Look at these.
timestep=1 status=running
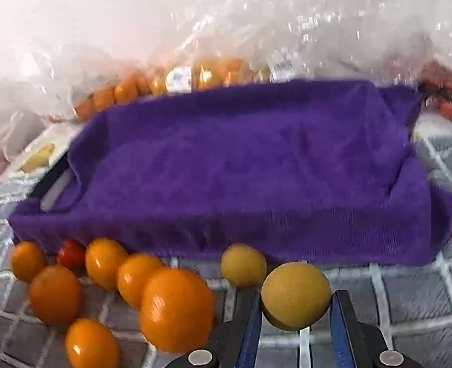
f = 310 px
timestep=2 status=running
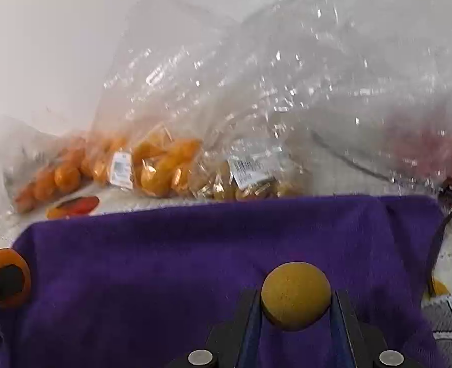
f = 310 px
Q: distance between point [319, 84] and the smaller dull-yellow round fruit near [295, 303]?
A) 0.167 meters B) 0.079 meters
A
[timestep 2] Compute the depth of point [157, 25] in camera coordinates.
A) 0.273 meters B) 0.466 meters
A
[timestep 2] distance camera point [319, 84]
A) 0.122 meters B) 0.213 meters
B
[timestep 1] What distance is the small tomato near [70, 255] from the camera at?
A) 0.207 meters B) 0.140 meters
A
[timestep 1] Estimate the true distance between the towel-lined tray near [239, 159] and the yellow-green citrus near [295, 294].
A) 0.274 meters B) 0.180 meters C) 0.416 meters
B
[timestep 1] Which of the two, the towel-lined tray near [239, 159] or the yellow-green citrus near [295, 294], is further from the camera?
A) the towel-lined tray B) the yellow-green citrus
A
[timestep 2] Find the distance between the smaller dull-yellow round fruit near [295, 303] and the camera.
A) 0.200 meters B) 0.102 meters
B
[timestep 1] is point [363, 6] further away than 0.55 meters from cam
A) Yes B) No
B
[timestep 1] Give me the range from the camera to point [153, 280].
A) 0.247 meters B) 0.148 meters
B
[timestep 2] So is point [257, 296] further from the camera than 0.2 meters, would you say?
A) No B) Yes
A
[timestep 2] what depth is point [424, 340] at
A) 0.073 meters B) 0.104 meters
B
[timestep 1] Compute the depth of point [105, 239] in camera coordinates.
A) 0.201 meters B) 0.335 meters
A
